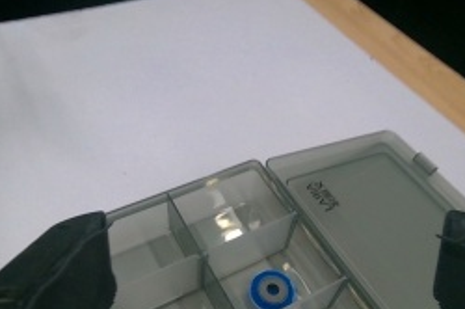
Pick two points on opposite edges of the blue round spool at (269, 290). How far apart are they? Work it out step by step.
Real size ≈ 2.8 cm
Edges: (251, 300), (290, 281)
Size in the image = √((290 − 251)² + (300 − 281)²) = 43 px
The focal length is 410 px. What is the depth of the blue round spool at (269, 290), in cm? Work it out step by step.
Depth = focal length × real size ÷ size in the image = 410 × 2.8 ÷ 43 = 26.7 cm
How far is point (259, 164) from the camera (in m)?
0.270
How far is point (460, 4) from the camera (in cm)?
128.5
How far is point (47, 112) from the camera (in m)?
0.340
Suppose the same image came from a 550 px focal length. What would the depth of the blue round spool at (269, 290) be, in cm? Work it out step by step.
Depth = focal length × real size ÷ size in the image = 550 × 2.8 ÷ 43 = 35.8 cm
